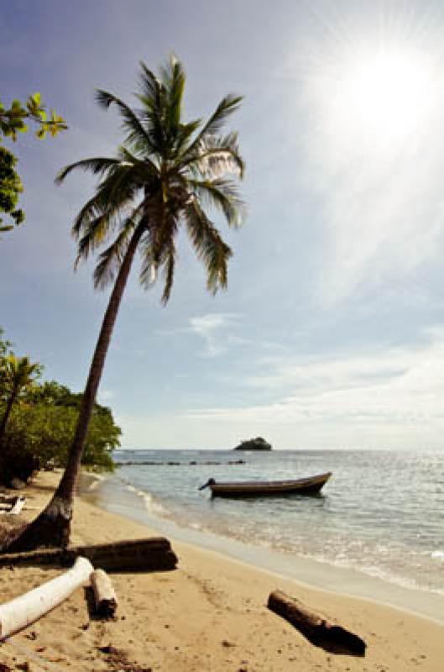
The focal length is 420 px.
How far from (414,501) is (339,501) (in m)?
5.14

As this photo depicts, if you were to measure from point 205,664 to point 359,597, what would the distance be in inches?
204

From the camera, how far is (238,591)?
7.81 meters

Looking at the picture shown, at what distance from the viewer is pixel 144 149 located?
11.3 meters

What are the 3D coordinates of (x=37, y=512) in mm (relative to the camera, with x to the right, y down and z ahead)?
(-6264, 5993, 14148)

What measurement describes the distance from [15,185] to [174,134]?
26.9 feet

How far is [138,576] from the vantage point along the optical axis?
7.75 metres

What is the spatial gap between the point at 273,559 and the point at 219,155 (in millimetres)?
11345

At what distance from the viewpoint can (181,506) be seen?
26.0m

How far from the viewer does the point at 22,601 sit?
4879 millimetres

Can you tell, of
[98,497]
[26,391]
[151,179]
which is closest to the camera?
[151,179]

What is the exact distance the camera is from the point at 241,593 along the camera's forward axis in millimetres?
7695

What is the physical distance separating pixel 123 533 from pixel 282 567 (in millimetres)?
5185

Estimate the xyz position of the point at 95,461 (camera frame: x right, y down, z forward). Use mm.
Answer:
(-7943, 7864, 26141)

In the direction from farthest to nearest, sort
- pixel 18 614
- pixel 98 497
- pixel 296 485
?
pixel 296 485
pixel 98 497
pixel 18 614

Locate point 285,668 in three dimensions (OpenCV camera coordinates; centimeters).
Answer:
(74, 386, 484)

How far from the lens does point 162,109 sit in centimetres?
1106

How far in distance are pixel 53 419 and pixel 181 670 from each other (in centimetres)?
2143

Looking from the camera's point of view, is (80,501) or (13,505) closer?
(13,505)

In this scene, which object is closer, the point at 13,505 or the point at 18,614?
the point at 18,614

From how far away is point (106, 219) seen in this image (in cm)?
1113

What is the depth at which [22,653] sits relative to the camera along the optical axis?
4039 millimetres

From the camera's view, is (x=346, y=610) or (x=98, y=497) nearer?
(x=346, y=610)
